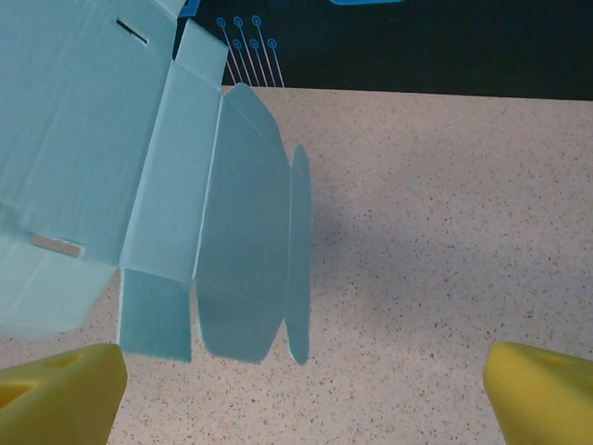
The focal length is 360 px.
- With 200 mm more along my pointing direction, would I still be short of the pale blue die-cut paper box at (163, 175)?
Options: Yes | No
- No
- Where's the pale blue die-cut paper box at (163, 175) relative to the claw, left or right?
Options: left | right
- left
